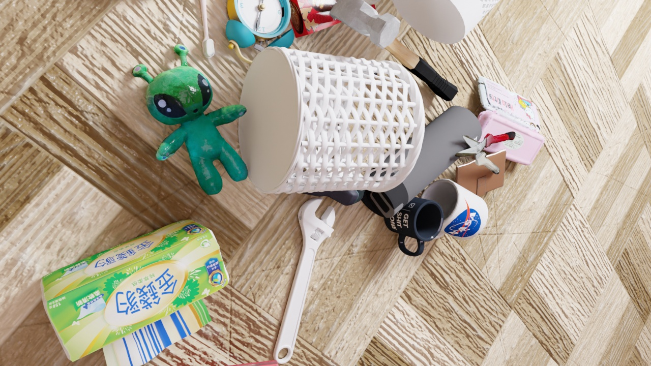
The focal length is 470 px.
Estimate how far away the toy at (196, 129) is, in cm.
60.0
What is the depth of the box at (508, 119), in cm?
95.1
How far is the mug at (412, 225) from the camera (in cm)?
82.5
